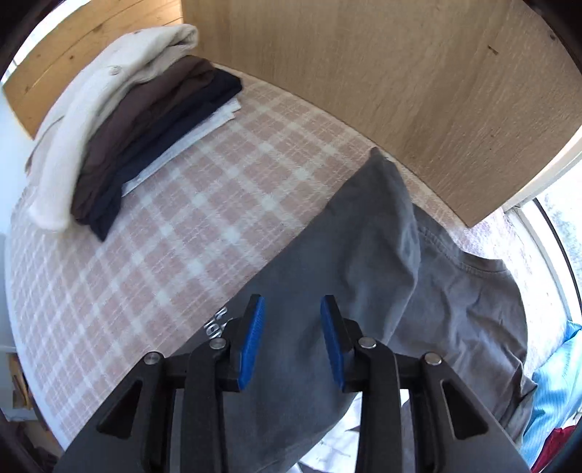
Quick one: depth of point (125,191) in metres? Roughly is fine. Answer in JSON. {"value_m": 0.17}
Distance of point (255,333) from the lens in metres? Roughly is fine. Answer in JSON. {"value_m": 0.09}
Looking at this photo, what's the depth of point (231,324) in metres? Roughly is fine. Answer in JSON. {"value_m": 0.09}
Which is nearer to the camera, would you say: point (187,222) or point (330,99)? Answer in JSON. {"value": "point (187,222)"}
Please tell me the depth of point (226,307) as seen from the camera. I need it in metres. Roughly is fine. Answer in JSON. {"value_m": 0.14}
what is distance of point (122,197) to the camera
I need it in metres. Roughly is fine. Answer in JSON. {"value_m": 0.17}
